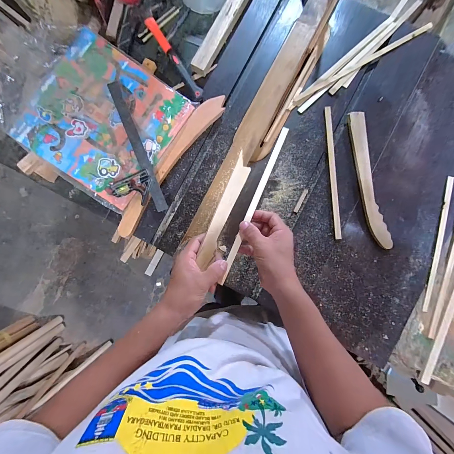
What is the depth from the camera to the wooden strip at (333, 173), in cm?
53.6
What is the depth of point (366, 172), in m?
0.52
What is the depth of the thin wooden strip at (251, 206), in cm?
41.4
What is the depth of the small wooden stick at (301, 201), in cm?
54.5
